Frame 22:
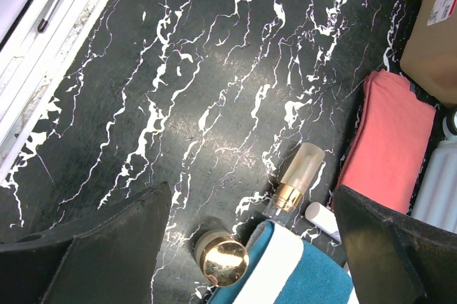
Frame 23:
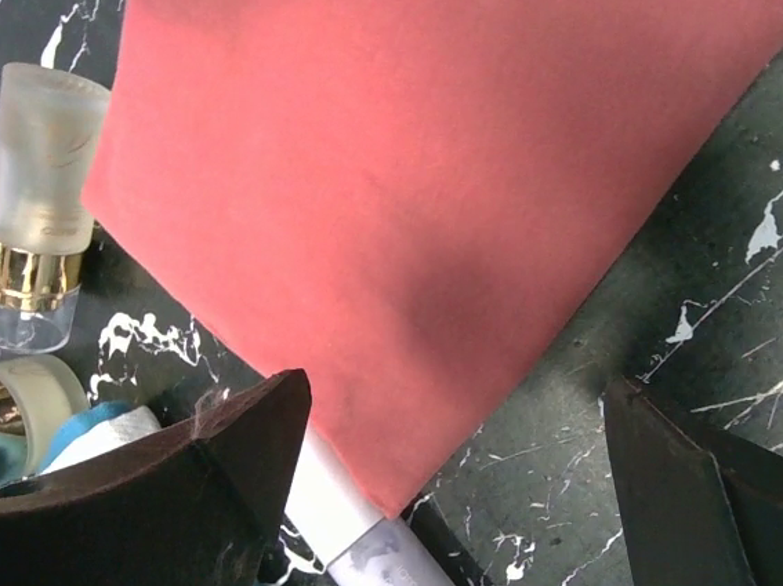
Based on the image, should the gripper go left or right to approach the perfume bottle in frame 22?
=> right
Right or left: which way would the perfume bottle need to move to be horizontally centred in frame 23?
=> right
